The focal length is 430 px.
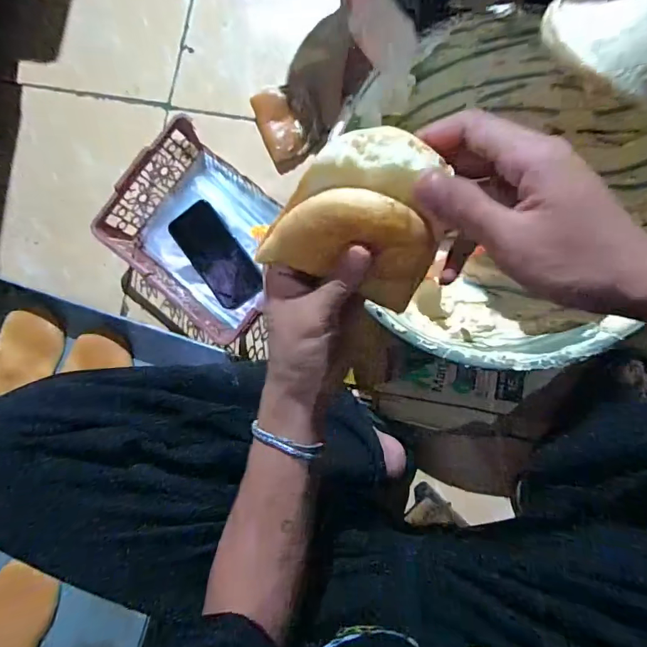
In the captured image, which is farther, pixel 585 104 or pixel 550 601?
pixel 585 104

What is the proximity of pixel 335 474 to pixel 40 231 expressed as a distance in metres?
0.652

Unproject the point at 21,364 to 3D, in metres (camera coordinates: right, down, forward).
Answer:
(-0.496, 0.067, 0.706)

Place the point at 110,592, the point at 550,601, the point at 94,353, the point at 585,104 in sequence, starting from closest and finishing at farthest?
the point at 550,601
the point at 110,592
the point at 585,104
the point at 94,353

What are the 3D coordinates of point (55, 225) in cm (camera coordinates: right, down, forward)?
(-46.2, -16.9, 74.1)

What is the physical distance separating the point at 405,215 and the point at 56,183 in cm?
73.7

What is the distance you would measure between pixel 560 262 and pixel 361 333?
0.444 m

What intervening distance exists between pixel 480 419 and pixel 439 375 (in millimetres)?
91

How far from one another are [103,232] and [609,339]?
0.698 meters

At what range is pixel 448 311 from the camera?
24.57 inches

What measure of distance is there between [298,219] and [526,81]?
500 mm

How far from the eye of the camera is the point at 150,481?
339mm

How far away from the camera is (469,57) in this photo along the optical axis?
1.759 ft

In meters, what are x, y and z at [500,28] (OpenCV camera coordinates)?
(0.210, -0.349, 0.509)

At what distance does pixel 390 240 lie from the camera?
9.70 inches

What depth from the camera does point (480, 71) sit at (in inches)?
22.14

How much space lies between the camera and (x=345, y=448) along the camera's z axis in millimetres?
511

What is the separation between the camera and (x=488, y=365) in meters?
0.462

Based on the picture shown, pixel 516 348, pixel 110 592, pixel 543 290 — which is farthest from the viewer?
pixel 516 348

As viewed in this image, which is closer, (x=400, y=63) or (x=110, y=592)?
(x=110, y=592)

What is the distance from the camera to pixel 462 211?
0.212m

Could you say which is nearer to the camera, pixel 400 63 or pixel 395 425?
pixel 400 63

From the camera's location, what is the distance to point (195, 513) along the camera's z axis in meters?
0.350
